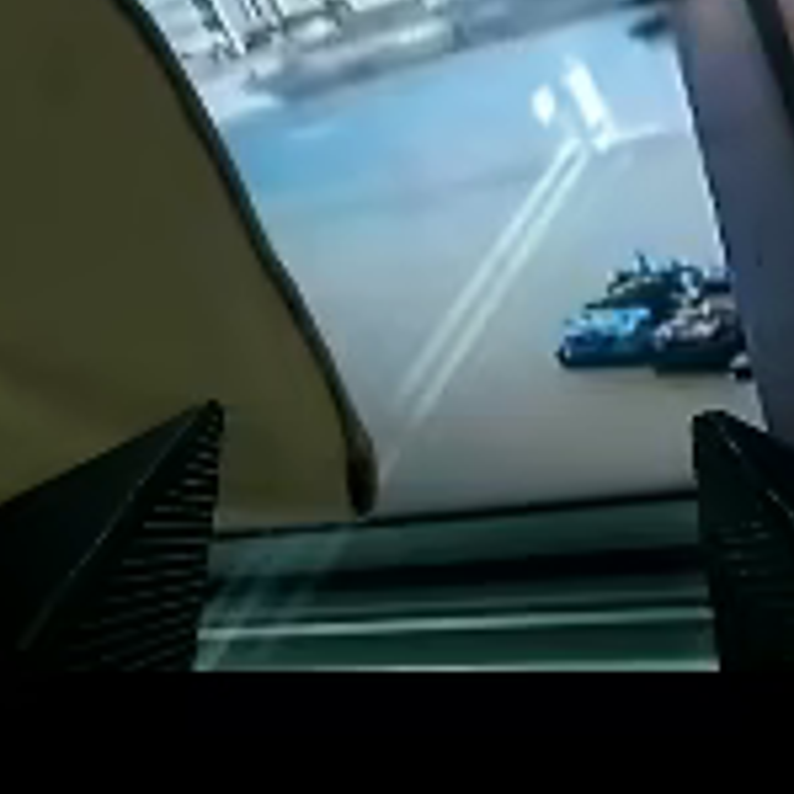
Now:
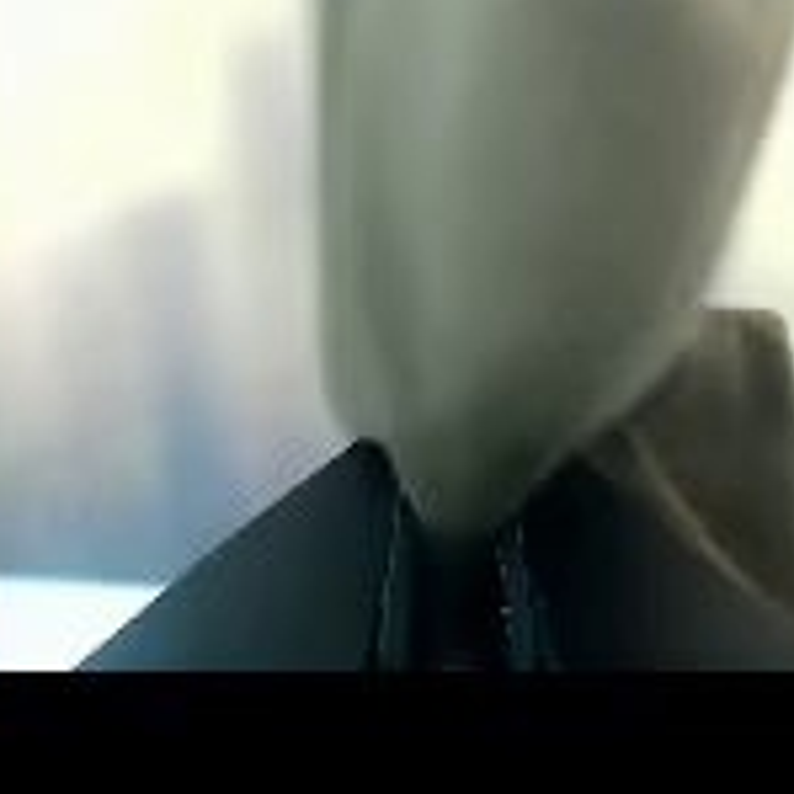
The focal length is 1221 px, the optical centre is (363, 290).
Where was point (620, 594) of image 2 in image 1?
on the gripper
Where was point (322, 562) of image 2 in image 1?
on the gripper
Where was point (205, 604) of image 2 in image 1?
on the gripper
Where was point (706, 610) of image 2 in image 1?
on the gripper
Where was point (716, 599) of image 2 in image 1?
on the gripper
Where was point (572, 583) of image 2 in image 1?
on the gripper
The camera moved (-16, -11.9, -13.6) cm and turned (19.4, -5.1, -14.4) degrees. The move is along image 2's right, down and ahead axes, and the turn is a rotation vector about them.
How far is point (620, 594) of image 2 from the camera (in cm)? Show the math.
Same point in image 1: it moves with the camera, so can't triangulate
Estimated depth ≈ 11.5 cm
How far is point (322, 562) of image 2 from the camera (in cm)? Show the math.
Same point in image 1: it moves with the camera, so can't triangulate
Estimated depth ≈ 12.1 cm
